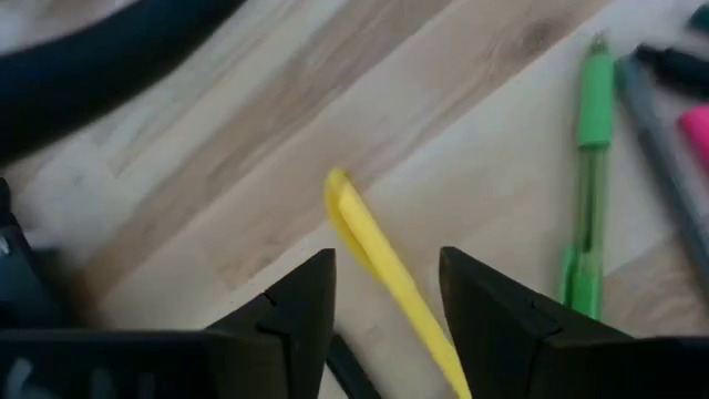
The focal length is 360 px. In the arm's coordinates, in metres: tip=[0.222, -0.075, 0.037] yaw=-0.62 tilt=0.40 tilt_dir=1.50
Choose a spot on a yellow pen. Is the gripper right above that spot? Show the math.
Yellow pen: at (387, 272)
Going straight down, the gripper lands at: (406, 244)
Error right in the picture ≈ -0.007 m
Error up in the picture ≈ -0.012 m
Picture right, in the arm's axes = (cos(yaw), sin(yaw)) = (cos(-0.62), sin(-0.62)) = (0.814, -0.581)
Picture up, in the arm's axes = (-sin(yaw), cos(yaw)) = (0.581, 0.814)
Move = error right × picture right + error up × picture up = -0.007 × (0.814, -0.581) + (-0.012) × (0.581, 0.814) = (-0.013, -0.006) m
Target = tip + move = (0.222, -0.075) + (-0.013, -0.006) = (0.209, -0.081) m
Distance to move = √((-0.013)² + (-0.006)²) = 0.014 m
Lined up (within 0.02 m)? 0.014 < 0.02, so yes
